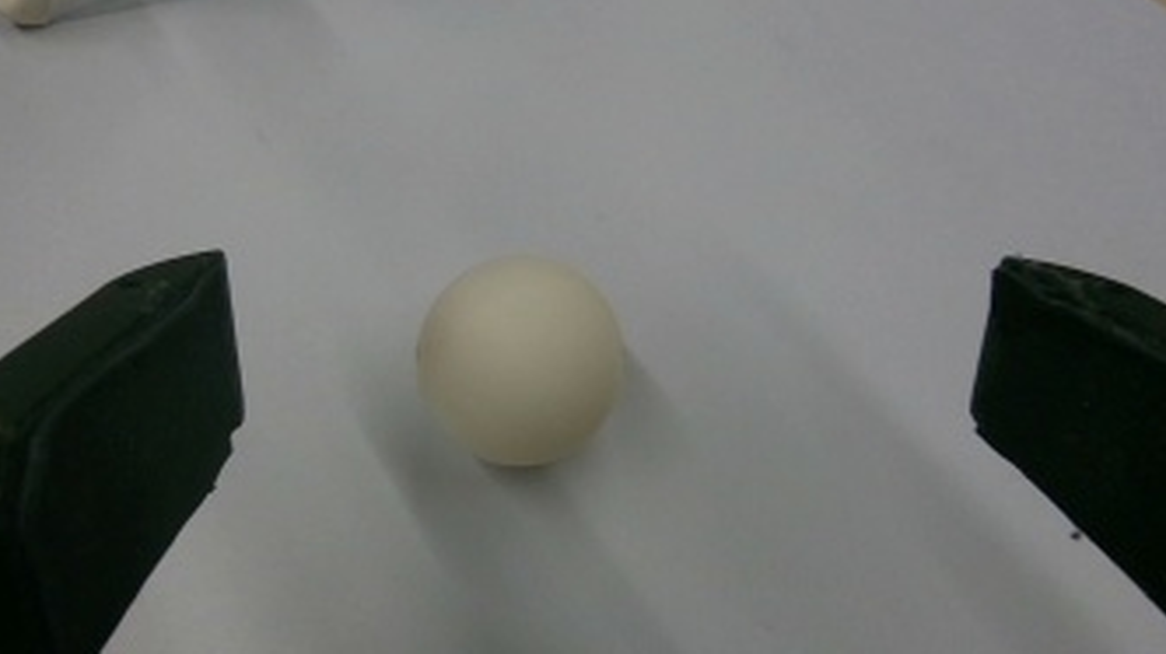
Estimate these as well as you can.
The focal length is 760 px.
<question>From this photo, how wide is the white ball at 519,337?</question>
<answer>3.7 cm</answer>
